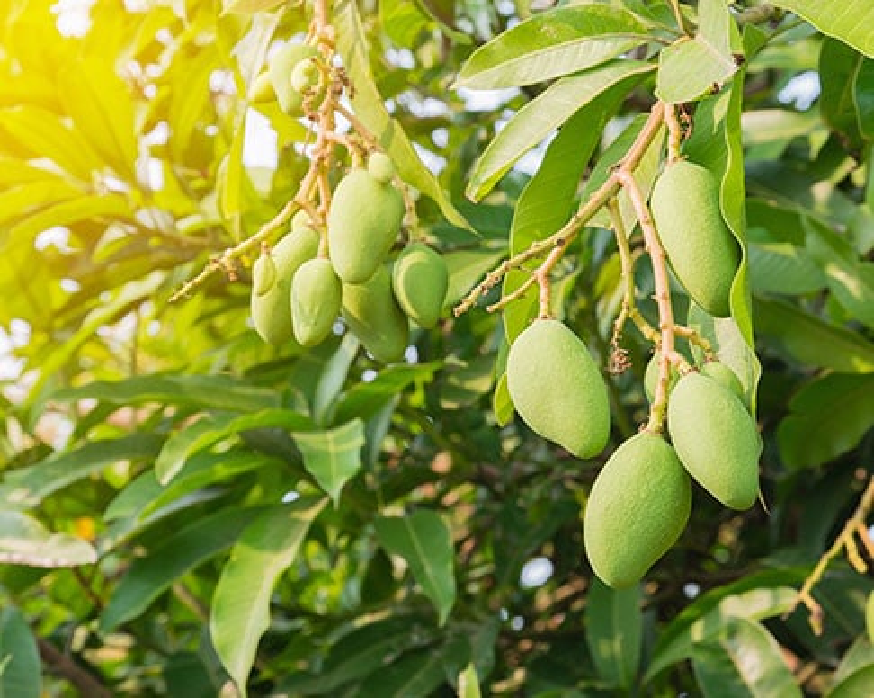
[request] Tell me the distance between the camera and the unripe mango located at column 696, row 234.
[reply] 45.7 inches
[request] Does the twig located at column 576, row 218 appear closer to the camera than the mango leaf located at column 256, row 581 in this picture?
[reply] Yes
[request] The green mango located at column 635, row 510 or the dark green leaf located at column 423, row 553: which one is nearer the camera?
[reply] The green mango
[request] What's the additional depth of the surface at column 515, row 549 compared with the cluster of mangoes located at column 695, row 402?
[reply] 42.7 inches
[request] What depth would a depth sensor at the camera report for the surface at column 650, row 445?
[reply] 45.8 inches
[request] I'm wondering how far the unripe mango located at column 696, row 234 is from the dark green leaf located at column 423, row 553.
[reply] 29.8 inches
